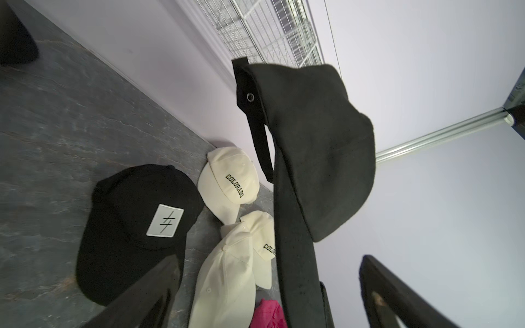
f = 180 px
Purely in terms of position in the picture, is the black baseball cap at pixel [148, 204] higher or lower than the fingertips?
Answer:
Higher.
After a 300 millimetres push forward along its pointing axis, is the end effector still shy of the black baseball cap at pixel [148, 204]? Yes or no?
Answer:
No.
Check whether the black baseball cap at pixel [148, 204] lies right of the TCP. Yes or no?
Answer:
No.
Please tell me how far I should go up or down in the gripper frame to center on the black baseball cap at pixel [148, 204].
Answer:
102 millimetres down.
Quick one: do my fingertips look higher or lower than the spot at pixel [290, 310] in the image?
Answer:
Higher.
